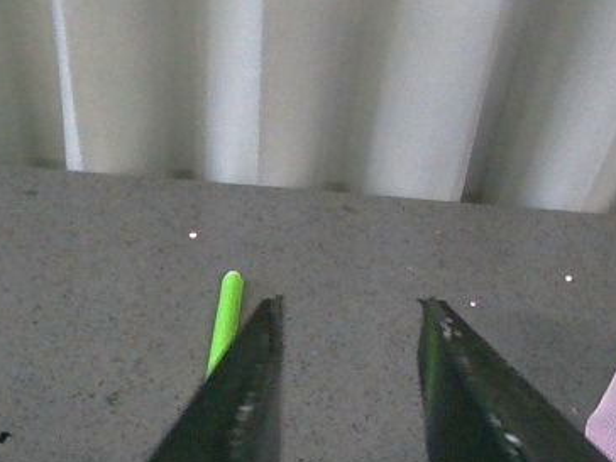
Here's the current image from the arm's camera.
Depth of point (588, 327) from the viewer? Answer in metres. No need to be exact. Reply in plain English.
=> The distance between the lens and point (588, 327) is 0.52 metres.
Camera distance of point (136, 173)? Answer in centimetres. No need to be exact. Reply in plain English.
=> The depth of point (136, 173) is 63 centimetres.
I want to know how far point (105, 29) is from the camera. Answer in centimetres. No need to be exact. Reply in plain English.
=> Measured from the camera, point (105, 29) is 53 centimetres away.
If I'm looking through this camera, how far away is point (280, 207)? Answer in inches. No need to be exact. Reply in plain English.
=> Relative to the camera, point (280, 207) sits at a depth of 24 inches.
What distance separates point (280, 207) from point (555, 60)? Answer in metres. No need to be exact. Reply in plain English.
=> The estimated distance from point (555, 60) to point (280, 207) is 0.27 metres.
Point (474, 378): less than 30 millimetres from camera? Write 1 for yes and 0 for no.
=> 0
